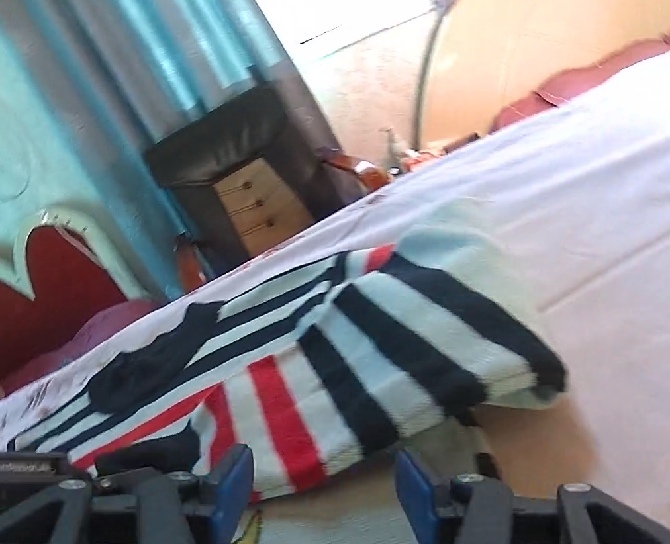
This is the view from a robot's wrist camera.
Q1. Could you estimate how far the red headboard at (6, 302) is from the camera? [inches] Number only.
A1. 61.7

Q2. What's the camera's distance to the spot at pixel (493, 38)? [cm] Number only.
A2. 143.8

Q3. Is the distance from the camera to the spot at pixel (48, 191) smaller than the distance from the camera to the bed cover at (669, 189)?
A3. No

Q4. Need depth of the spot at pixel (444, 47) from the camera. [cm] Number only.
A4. 144.9

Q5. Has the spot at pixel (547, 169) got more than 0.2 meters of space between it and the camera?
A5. Yes

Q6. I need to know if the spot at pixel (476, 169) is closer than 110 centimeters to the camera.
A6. Yes

